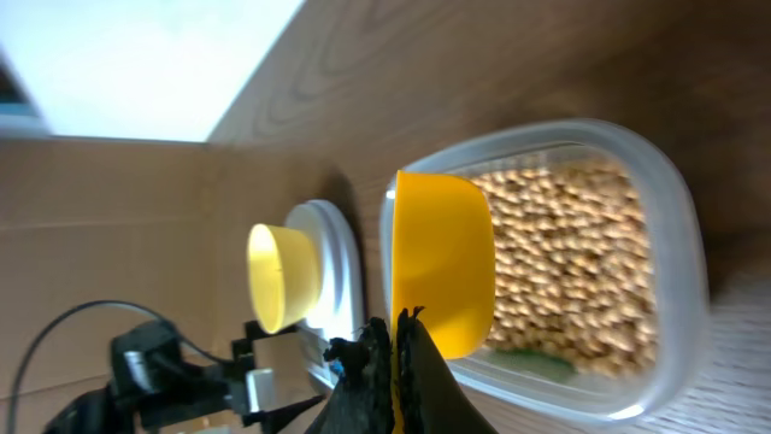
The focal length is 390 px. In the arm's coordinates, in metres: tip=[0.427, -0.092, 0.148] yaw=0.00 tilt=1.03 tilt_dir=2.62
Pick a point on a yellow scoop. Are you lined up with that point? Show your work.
Yellow scoop: pixel (442, 279)
Going straight down, the gripper lands at: (460, 339)
Error right in the image ≈ -0.005 m
Error up in the image ≈ 0.017 m
Image right, in the arm's axes = (cos(yaw), sin(yaw)) = (cos(0.00), sin(0.00)) = (1.000, 0.000)
Image up, in the arm's axes = (-sin(yaw), cos(yaw)) = (0.000, 1.000)
Move = error right · image right + error up · image up = -0.005 · (1.000, 0.000) + 0.017 · (0.000, 1.000) = (-0.005, 0.017) m
New position = tip + move = (0.427, -0.092) + (-0.005, 0.017) = (0.422, -0.075) m
Length of the move = √((-0.005)² + 0.017²) = 0.018 m
Lined up (within 0.02 m)? 0.018 < 0.02, so yes
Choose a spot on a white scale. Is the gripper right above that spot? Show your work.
White scale: pixel (335, 317)
Going straight down, the gripper lands at: (460, 339)
Error right in the image ≈ -0.298 m
Error up in the image ≈ -0.073 m (measured parallel to the ground, though from here the point appears above the landing spot)
Image right, in the arm's axes = (cos(yaw), sin(yaw)) = (cos(0.00), sin(0.00)) = (1.000, 0.000)
Image up, in the arm's axes = (-sin(yaw), cos(yaw)) = (0.000, 1.000)
Move = error right · image right + error up · image up = -0.298 · (1.000, 0.000) + (-0.073) · (0.000, 1.000) = (-0.298, -0.073) m
New position = tip + move = (0.427, -0.092) + (-0.298, -0.073) = (0.129, -0.165) m
Length of the move = √((-0.298)² + (-0.073)²) = 0.307 m
Lined up (within 0.02 m)? 0.307 ≥ 0.02, so no
